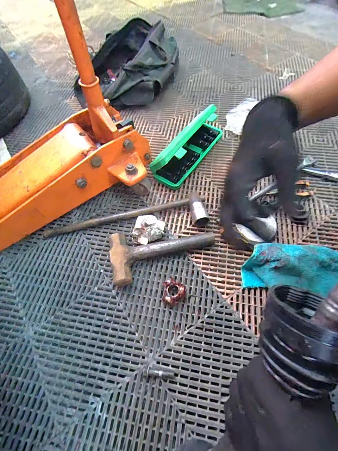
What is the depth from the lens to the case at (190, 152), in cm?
64.6
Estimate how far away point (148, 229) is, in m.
0.508
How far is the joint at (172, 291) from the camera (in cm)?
47.8
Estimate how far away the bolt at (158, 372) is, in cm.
41.2
